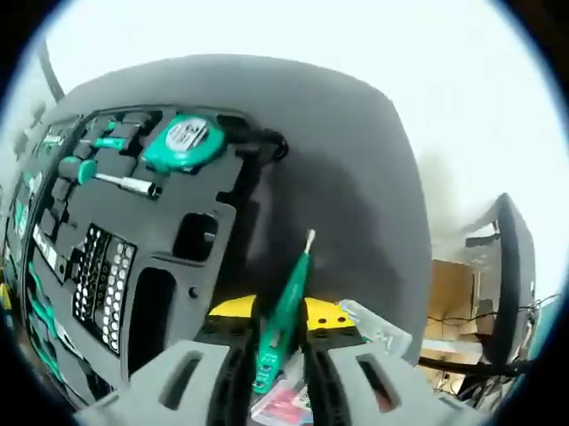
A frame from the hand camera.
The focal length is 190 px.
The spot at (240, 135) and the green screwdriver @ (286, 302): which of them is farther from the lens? spot at (240, 135)
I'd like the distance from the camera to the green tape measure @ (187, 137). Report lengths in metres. 0.119
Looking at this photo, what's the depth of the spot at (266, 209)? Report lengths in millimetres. 130
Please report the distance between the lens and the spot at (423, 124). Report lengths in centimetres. 30.5
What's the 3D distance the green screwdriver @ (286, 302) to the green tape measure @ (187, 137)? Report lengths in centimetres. 13.1
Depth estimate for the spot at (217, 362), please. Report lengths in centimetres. 4.6
